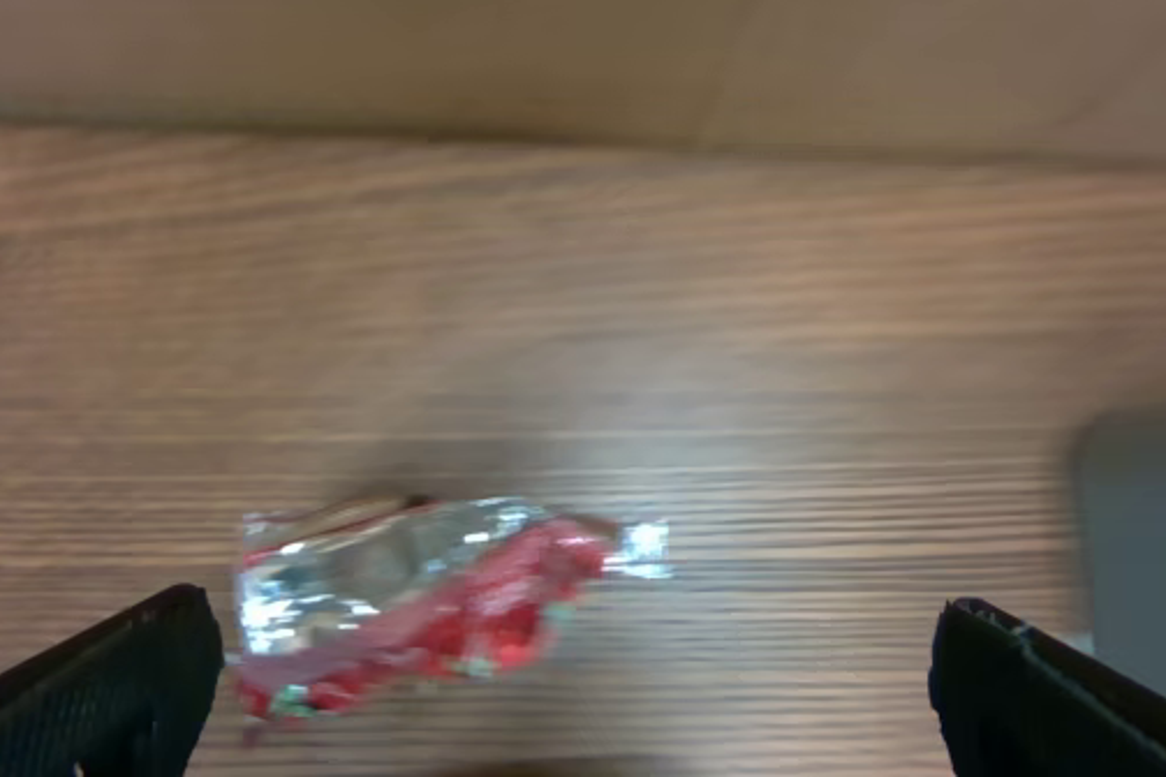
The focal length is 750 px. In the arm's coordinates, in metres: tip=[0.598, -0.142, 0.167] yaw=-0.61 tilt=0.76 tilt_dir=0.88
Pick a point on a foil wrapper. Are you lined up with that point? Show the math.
Foil wrapper: pixel (433, 604)
Spot straight below the gripper: (536, 606)
Gap right in the picture ≈ -0.035 m
Gap up in the picture ≈ 0.000 m
Picture right, in the arm's axes = (cos(yaw), sin(yaw)) = (cos(-0.61), sin(-0.61)) = (0.820, -0.573)
Picture up, in the arm's axes = (-sin(yaw), cos(yaw)) = (0.573, 0.820)
Move = gap right · picture right + gap up · picture up = -0.035 · (0.820, -0.573) + 0.000 · (0.573, 0.820) = (-0.029, 0.020) m
Goal = tip + move = (0.598, -0.142) + (-0.029, 0.020) = (0.569, -0.122) m
Length of the move = √((-0.029)² + 0.020²) = 0.035 m
Lined up (within 0.02 m)? 0.035 ≥ 0.02, so no
